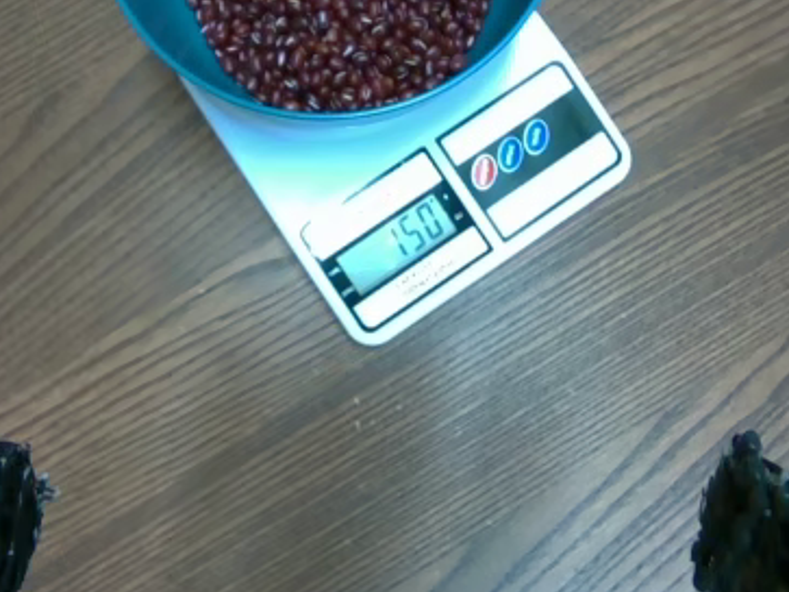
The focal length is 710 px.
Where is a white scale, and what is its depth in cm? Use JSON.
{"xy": [416, 192], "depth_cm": 31.4}
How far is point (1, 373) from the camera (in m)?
0.32
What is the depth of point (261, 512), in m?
0.32
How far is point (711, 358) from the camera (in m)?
0.32
